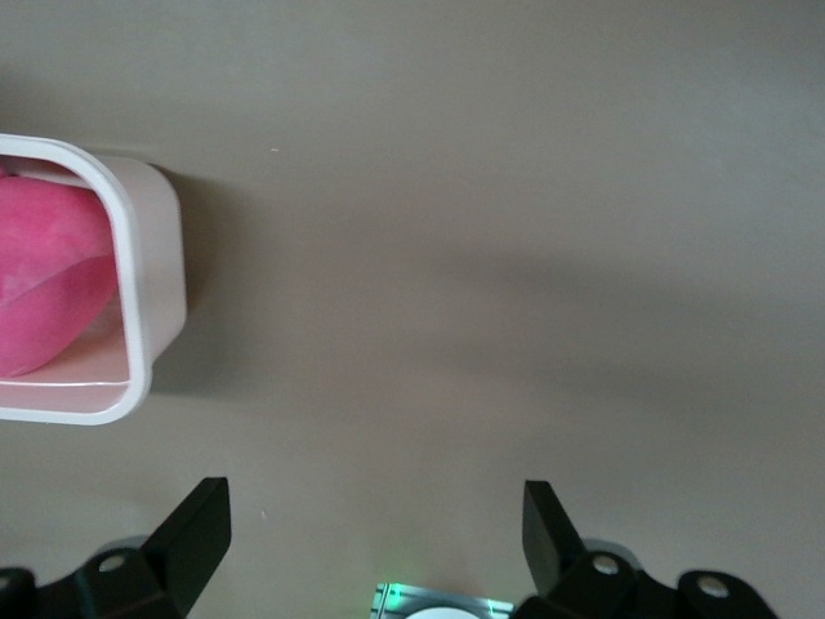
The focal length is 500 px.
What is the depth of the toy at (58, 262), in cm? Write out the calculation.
Real size ≈ 15.0 cm
Edge pixels: (58, 183), (58, 353)
Size in pixels = 353 − 183 = 170 px
Distance = focal length × real size ÷ size in pixels = 500 × 15.0 ÷ 170 = 44.1 cm
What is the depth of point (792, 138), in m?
0.477
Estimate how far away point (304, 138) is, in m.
0.480
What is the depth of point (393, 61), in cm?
45.7
